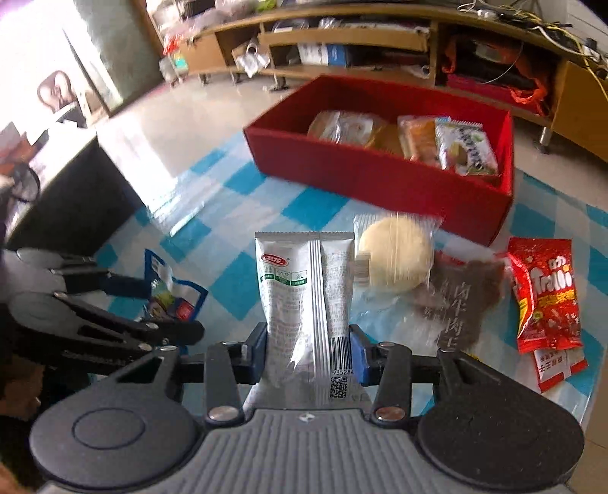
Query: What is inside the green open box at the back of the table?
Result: The box is red; it holds packaged snacks.
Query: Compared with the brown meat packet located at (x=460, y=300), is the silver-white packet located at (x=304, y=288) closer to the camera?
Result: Yes.
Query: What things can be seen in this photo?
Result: Gripper jaws, snack packets, an open box, a checked tablecloth, a wooden cabinet and cables.
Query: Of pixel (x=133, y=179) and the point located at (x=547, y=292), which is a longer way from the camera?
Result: Of pixel (x=133, y=179) and the point located at (x=547, y=292), the more distant from the viewpoint is pixel (x=133, y=179).
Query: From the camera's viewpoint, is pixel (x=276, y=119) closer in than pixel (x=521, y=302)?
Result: No.
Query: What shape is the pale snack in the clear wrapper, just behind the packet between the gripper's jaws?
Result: Round, like a disc.
